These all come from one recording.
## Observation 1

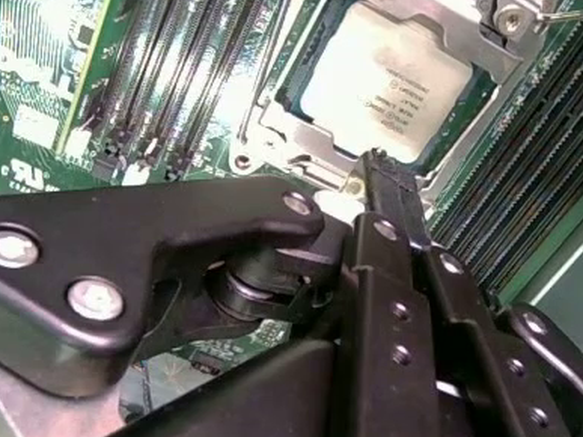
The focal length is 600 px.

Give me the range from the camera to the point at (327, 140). 19.5 cm
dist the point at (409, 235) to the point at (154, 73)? 10.3 cm
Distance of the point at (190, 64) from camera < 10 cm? no
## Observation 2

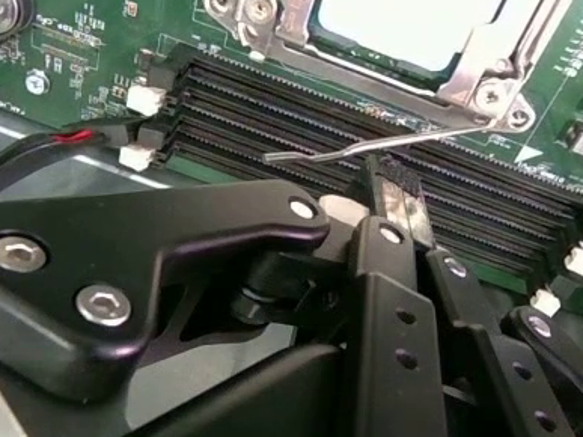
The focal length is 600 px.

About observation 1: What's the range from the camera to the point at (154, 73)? 19.1 cm
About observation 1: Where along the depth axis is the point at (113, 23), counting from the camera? 16.6 cm
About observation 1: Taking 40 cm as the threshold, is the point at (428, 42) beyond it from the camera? no
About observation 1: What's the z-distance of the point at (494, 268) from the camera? 22.0 cm
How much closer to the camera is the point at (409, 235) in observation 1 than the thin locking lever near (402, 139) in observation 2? 5.2 cm
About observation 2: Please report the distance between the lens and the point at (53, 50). 19.4 cm
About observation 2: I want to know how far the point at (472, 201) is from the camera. 19.2 cm
